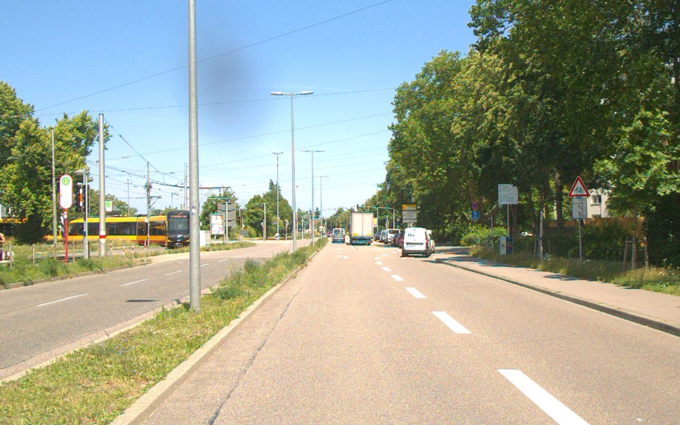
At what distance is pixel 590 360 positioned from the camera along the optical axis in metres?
8.77

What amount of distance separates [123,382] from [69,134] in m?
71.3

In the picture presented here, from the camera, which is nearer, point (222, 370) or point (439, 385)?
point (439, 385)

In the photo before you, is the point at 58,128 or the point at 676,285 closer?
the point at 676,285

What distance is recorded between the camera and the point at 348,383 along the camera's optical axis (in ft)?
23.9

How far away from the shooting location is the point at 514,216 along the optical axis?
56.2m

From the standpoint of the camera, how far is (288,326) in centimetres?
1177

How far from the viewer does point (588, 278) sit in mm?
22689

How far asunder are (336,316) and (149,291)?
8441 millimetres

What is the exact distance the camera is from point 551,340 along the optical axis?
412 inches

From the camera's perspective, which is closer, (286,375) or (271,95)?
(286,375)

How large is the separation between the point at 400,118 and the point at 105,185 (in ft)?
131

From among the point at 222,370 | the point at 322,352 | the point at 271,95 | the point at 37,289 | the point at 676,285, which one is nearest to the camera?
the point at 222,370

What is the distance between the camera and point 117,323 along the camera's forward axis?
500 inches

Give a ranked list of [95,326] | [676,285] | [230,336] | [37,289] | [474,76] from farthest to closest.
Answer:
[474,76] → [37,289] → [676,285] → [95,326] → [230,336]

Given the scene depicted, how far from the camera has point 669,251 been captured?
26615 millimetres

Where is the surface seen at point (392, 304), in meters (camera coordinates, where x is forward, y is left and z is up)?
(15.30, -1.12, -1.89)

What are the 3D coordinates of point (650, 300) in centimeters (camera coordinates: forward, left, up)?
(1539, -673, -182)

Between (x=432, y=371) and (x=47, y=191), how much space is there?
68163 millimetres

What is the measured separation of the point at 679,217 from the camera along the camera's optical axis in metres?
27.2

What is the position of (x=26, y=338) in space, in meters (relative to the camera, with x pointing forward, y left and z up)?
(10.98, 4.78, -1.84)

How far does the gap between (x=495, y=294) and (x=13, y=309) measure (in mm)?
11357

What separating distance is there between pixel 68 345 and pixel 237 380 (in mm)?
3961
